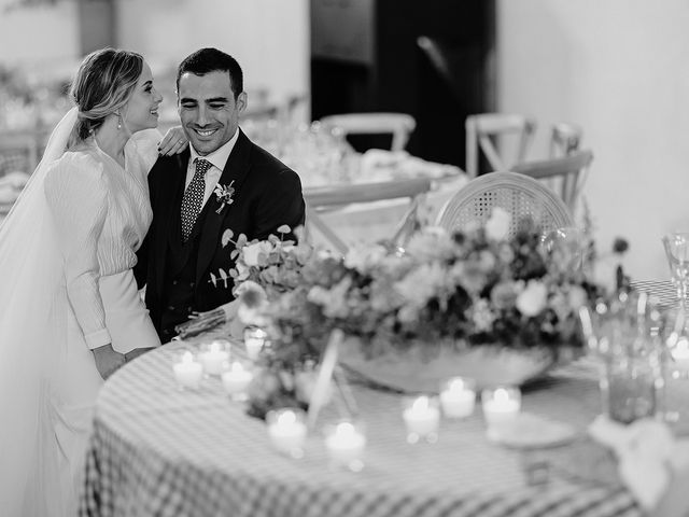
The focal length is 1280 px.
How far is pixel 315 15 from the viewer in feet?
24.1

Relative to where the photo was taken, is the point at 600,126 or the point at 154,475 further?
the point at 600,126

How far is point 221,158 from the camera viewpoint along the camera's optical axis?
2926 mm

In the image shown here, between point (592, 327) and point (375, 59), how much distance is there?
525 cm

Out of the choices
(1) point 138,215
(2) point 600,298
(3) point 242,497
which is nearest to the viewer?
(3) point 242,497

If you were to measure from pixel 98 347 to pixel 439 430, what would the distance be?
114cm

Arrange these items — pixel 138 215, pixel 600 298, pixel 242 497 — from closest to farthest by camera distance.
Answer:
1. pixel 242 497
2. pixel 600 298
3. pixel 138 215

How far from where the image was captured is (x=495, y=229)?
6.64 feet

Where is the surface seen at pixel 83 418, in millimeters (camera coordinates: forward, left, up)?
(2854, 582, -356)

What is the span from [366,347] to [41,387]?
1.09 meters

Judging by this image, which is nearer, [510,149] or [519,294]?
[519,294]

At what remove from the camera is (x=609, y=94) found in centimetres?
681

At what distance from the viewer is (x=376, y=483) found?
1.70 meters

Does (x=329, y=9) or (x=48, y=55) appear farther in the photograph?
(x=48, y=55)

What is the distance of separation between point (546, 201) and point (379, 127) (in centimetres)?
336

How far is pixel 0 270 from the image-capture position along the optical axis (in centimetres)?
290

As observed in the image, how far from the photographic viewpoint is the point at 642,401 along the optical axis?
189 cm

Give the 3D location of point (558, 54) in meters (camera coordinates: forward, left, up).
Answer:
(7.15, -1.19, 1.14)

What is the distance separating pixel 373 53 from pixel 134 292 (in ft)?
14.5

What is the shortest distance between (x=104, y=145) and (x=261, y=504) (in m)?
1.41

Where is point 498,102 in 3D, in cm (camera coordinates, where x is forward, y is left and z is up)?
(762, -92, 93)

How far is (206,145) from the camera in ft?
9.56

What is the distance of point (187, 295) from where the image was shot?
2.91 meters
